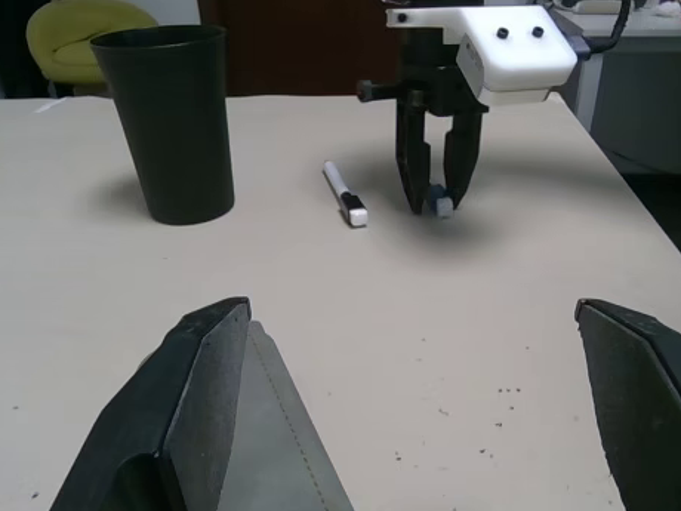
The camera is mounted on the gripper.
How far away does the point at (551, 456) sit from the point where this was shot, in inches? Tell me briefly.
Measured from the camera, the point at (551, 456) is 9 in away.
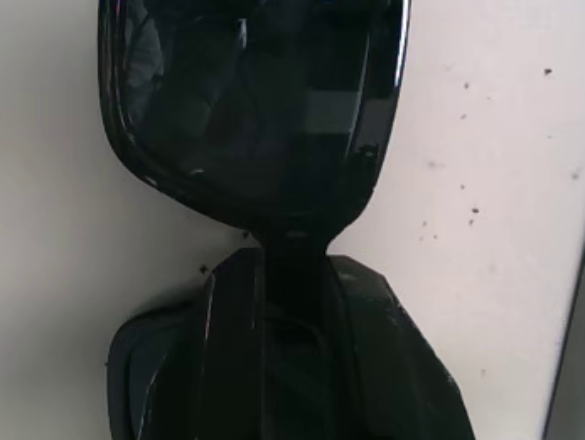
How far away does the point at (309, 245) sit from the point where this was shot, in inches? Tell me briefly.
Measured from the camera, the point at (309, 245) is 5 in away.
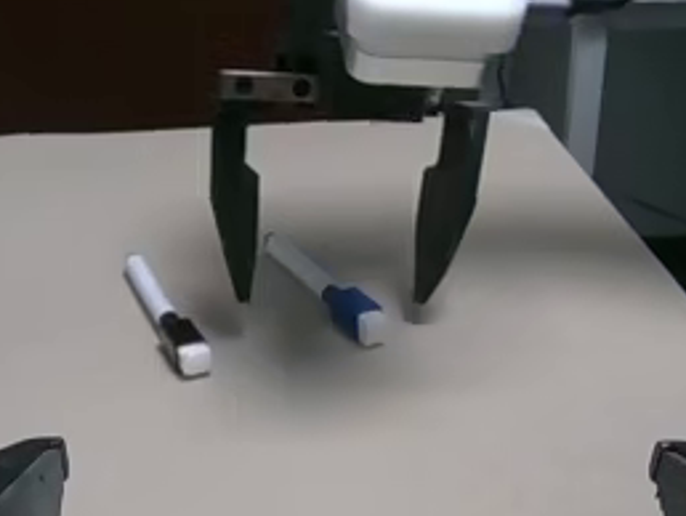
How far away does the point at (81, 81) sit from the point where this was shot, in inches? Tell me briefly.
Measured from the camera, the point at (81, 81) is 76 in away.
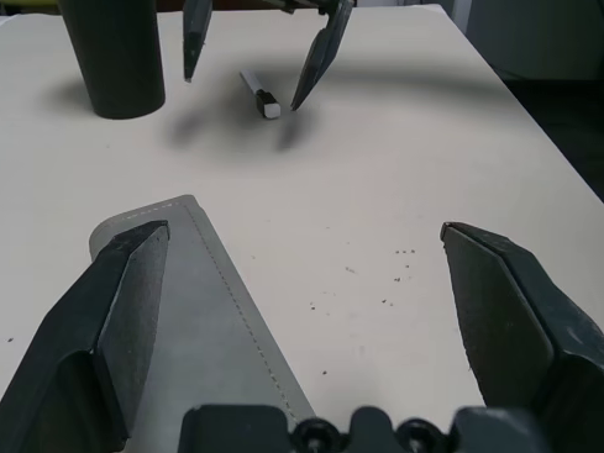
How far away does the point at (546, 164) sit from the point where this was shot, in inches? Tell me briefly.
Measured from the camera, the point at (546, 164) is 13 in away.
